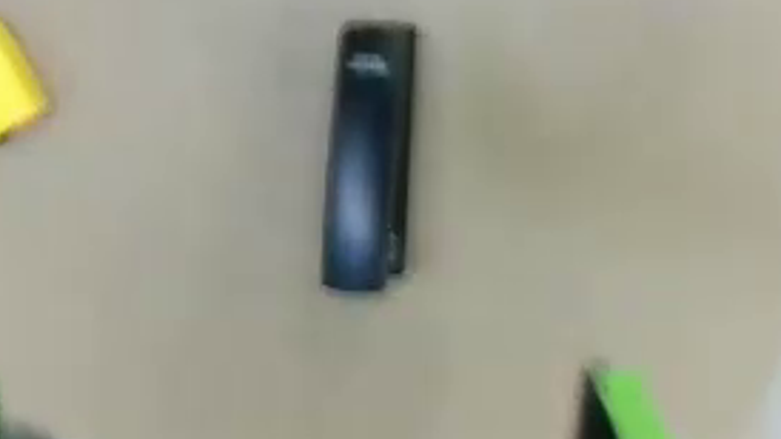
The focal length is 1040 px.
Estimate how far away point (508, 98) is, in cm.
45.5
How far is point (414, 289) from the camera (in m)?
0.476
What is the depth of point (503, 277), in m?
0.465
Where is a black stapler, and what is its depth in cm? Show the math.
Pixel: (363, 158)
Opposite edges: (361, 293), (376, 20)
Apparent span = √((376 − 361)² + (293 − 20)²) = 273 px
Actual span ≈ 11.5 cm
Distance = focal length × actual span ÷ apparent span = 1040 × 11.5 ÷ 273 = 43.8 cm
